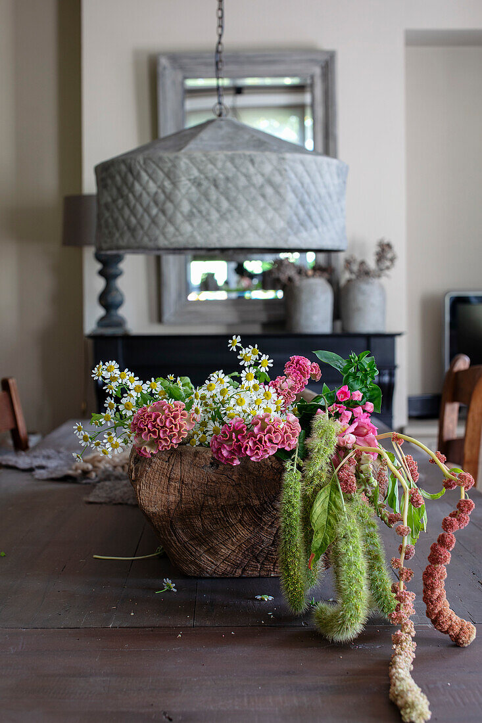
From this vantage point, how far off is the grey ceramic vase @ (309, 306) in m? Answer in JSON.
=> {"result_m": 3.84}
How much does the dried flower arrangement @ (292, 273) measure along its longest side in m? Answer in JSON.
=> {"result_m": 0.26}
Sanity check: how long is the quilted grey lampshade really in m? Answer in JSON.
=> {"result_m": 0.50}
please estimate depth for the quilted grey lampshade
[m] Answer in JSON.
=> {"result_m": 2.06}
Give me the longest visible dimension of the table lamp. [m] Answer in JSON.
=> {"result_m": 0.54}
